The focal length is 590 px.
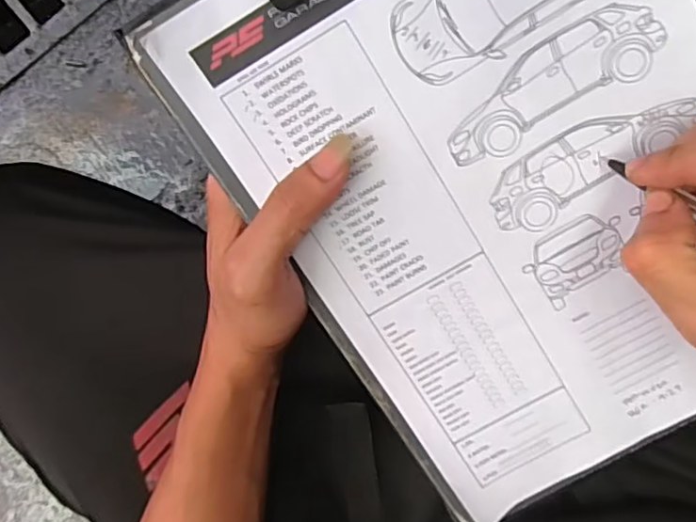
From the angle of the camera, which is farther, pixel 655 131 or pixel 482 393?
pixel 482 393

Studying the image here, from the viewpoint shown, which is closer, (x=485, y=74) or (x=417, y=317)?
(x=485, y=74)

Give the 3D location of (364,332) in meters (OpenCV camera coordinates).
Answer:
(0.009, 0.033, 0.299)

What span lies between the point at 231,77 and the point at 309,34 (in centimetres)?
3.9

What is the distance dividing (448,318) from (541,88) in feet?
0.389

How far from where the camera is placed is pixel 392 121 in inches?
10.21

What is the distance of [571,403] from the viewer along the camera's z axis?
1.021 feet

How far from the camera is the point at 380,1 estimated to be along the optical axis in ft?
0.787

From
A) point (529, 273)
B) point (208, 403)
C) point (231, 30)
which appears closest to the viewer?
point (231, 30)

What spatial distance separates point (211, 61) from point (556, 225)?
0.572ft

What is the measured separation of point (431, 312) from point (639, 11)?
16.6 cm

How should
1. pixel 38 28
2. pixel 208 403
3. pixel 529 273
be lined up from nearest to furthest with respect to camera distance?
pixel 529 273, pixel 208 403, pixel 38 28

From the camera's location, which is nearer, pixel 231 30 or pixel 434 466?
pixel 231 30

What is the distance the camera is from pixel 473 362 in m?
0.306

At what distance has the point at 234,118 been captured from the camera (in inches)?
10.20

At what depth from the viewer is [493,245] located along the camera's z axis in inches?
11.07

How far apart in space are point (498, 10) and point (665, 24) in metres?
0.073

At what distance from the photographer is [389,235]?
280 mm

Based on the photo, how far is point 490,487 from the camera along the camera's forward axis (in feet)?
1.082

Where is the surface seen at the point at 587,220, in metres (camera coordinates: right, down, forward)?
(0.114, -0.020, 0.276)

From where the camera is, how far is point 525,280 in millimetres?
287

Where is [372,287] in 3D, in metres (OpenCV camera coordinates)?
(0.012, 0.011, 0.290)

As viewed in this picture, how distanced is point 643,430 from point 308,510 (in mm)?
198
